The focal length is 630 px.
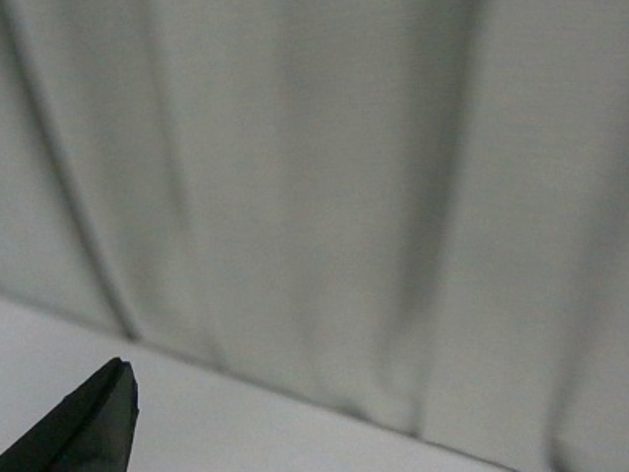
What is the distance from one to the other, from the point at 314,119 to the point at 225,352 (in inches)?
8.20

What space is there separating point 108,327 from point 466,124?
342 mm

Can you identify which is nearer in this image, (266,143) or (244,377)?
(266,143)

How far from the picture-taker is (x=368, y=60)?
24.5 cm

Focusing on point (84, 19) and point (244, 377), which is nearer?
point (84, 19)

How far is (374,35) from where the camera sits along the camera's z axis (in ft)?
0.781

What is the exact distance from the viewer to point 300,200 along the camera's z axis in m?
0.299

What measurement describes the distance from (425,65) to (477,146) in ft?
0.122

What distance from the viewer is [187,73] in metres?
0.274

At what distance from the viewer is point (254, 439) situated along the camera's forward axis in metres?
0.418

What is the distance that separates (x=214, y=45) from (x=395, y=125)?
0.082 metres

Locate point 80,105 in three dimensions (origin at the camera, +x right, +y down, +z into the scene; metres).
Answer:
(-0.126, -0.071, 0.337)

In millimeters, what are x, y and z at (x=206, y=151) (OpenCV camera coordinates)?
(-51, -40, 298)

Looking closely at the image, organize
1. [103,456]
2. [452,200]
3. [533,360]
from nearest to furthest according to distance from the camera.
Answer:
[103,456] < [452,200] < [533,360]

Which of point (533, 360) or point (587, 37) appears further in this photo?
point (533, 360)

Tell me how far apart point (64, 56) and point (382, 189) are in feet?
0.586

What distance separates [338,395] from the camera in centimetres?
40.0

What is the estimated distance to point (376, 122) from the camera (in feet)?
0.856

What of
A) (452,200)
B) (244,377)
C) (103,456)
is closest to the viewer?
(103,456)

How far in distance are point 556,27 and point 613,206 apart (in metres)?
0.077

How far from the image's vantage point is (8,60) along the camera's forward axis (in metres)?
0.344

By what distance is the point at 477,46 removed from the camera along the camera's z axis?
0.213 m

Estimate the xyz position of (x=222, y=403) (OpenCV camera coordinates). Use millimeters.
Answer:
(-64, 116, 440)
